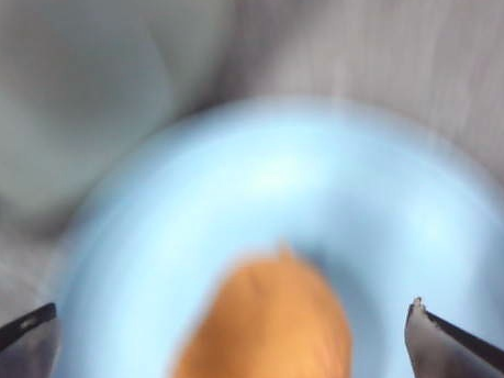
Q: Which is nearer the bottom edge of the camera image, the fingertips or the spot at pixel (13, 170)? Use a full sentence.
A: The fingertips are nearer the bottom of the camera image than the spot at pixel (13, 170).
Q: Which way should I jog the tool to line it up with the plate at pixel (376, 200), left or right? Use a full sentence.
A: Measured against the claw, the plate at pixel (376, 200) lies right.
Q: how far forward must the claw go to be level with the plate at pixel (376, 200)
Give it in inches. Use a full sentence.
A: In the gripper's forward direction, the gap from the tips to the plate at pixel (376, 200) measures 3.4 in.
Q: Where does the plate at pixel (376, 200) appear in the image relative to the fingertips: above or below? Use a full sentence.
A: The plate at pixel (376, 200) appears above the fingertips in the image.
